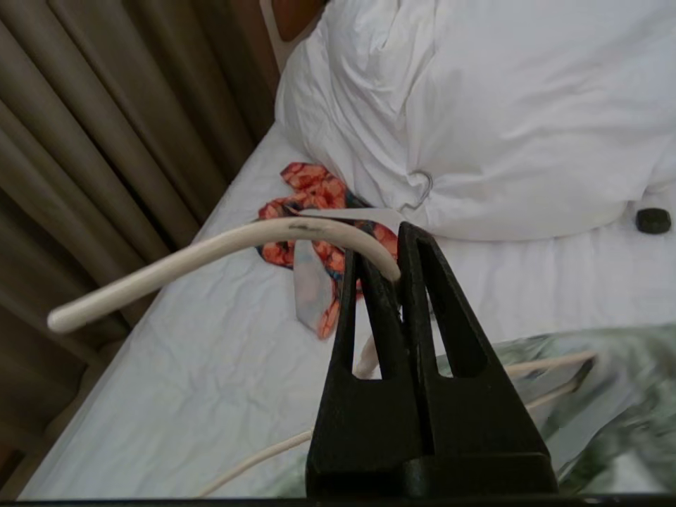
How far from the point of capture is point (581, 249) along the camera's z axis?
2.803 feet

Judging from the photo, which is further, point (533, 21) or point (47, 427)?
point (47, 427)

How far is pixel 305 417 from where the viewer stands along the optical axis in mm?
778

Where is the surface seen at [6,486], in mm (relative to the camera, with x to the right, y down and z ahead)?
(-1119, 788, 1554)

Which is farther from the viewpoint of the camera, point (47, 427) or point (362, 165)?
point (47, 427)

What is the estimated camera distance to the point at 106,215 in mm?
1624

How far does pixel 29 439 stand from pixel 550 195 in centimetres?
182.9

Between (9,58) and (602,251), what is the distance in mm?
1596

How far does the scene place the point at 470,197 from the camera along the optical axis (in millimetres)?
859

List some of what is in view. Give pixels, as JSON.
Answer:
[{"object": "shirt", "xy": [667, 393]}]

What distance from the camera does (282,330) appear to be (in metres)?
0.91

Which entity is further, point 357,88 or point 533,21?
point 357,88

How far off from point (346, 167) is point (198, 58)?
112.7 cm

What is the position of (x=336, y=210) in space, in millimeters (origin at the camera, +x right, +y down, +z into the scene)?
(-3, -98, 1020)

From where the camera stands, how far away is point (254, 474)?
2.425ft

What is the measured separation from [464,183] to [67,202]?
1.25 metres

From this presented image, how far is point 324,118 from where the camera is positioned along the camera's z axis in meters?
1.08

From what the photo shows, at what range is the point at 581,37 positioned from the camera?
0.75 meters
